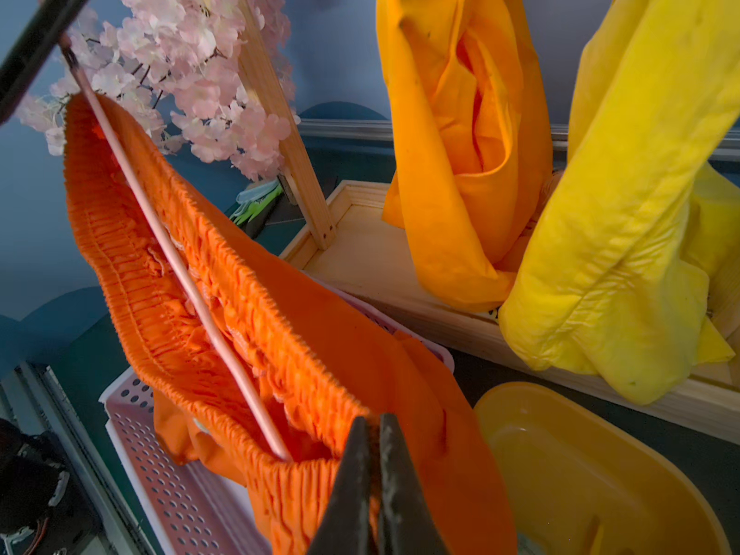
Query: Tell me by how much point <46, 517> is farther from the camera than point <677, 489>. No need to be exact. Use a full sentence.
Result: Subtracting the depth of point <677, 489> from that of point <46, 517> gives 14 cm.
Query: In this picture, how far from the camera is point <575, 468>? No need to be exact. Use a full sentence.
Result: Point <575, 468> is at a depth of 29 cm.
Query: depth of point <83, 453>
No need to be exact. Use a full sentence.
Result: The distance from the camera to point <83, 453> is 44 cm.
